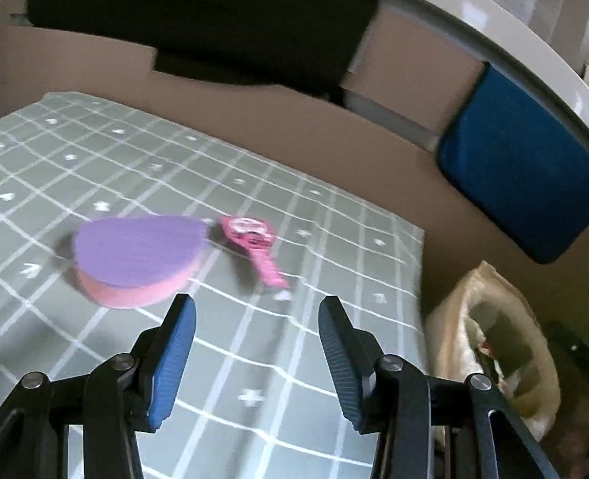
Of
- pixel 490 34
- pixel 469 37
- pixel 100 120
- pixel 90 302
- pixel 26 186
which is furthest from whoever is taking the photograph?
pixel 100 120

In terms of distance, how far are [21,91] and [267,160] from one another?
23.20 inches

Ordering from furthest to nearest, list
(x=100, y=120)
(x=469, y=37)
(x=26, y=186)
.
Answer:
(x=100, y=120)
(x=469, y=37)
(x=26, y=186)

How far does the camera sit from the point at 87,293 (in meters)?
0.188

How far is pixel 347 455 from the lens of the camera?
0.178 m

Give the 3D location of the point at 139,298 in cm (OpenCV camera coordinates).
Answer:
(-10.4, 4.2, 19.5)

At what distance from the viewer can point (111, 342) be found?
0.568 ft

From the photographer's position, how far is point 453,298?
0.306 metres

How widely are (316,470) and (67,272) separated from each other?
22.3 centimetres

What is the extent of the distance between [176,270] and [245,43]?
0.314 meters

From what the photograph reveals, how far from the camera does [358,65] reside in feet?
1.187

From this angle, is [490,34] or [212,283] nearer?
[212,283]

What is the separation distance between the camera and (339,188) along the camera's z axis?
1.504 ft

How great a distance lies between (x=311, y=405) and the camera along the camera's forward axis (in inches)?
7.88

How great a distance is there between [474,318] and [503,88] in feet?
1.040

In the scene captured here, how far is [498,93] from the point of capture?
33.2cm

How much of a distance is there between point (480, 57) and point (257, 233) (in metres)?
0.379

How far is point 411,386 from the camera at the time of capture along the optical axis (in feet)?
0.231

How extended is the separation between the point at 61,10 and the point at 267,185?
49.8cm

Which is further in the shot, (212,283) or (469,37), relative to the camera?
(469,37)

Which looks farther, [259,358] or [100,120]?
[100,120]

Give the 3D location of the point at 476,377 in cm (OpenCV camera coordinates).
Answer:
(5.2, 3.9, 7.2)

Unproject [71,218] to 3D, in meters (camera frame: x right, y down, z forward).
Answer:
(-0.195, -0.016, 0.227)
